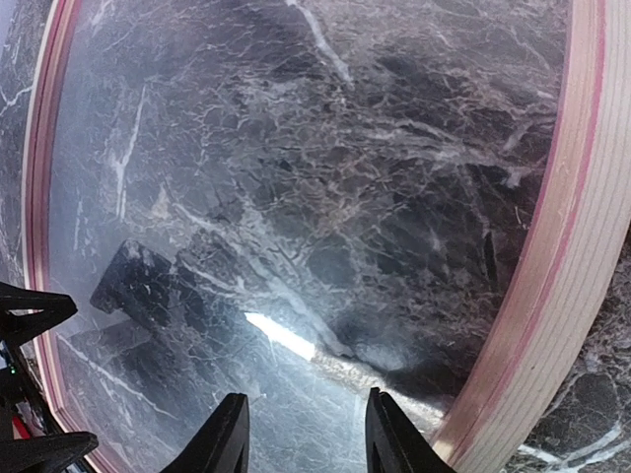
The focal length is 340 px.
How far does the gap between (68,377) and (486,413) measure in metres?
0.341

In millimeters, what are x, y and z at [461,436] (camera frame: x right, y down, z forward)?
(52, 67, 92)

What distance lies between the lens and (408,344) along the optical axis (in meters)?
0.098

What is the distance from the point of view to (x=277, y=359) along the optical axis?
12.2 centimetres

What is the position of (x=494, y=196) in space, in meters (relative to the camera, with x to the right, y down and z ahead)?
(0.051, -0.011, 0.082)

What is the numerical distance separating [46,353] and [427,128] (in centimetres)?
35.4

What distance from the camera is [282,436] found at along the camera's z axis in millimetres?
128

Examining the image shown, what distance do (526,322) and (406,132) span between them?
6.5cm

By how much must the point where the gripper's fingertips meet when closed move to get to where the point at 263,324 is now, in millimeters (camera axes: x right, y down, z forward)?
(-16, -19, 30)

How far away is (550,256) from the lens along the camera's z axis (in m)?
0.075

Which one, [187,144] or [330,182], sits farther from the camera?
[187,144]

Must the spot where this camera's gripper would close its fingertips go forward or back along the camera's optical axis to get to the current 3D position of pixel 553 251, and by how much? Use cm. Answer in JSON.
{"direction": "back", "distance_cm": 1.9}

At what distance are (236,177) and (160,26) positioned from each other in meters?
0.095

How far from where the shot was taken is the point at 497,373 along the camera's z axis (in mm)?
85

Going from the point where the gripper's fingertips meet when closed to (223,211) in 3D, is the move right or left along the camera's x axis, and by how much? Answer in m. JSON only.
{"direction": "left", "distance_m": 0.032}

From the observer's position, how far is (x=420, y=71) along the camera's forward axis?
3.39 inches

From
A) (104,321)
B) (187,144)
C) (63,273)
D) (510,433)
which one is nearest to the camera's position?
(510,433)

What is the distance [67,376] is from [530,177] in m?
0.372

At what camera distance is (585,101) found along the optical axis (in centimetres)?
6.5

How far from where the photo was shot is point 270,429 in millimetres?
130

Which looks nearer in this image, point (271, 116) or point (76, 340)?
point (271, 116)

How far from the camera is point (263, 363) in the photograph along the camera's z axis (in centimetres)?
12.6

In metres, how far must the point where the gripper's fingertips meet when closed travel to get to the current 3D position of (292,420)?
0.038

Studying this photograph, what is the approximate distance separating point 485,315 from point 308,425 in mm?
80

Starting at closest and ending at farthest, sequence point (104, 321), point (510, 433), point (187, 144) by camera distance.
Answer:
point (510, 433), point (187, 144), point (104, 321)

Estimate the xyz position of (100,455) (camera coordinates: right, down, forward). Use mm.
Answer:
(-196, 208, 234)

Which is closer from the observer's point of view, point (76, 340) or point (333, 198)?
point (333, 198)
